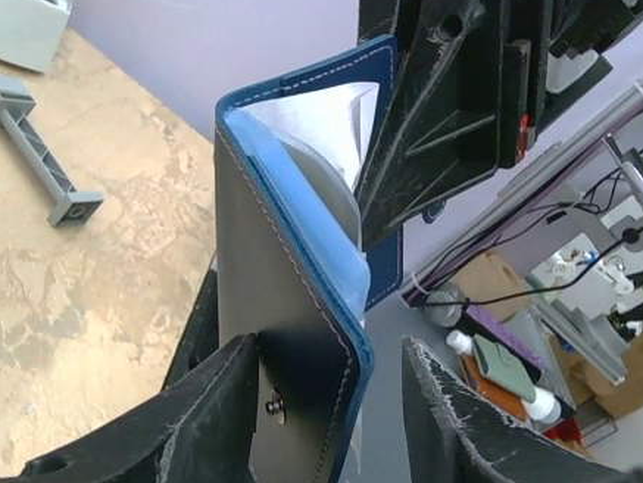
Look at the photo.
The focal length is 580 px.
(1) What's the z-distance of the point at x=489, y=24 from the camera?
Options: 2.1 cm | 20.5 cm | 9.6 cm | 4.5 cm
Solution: 20.5 cm
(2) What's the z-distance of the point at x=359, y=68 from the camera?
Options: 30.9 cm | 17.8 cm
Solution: 17.8 cm
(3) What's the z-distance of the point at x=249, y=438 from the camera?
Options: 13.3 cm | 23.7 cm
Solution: 13.3 cm
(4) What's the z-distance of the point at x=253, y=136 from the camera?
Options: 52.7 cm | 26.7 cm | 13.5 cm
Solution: 13.5 cm
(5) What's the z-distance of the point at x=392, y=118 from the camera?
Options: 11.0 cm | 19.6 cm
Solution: 19.6 cm
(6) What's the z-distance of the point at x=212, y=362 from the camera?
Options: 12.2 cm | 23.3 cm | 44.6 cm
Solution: 12.2 cm
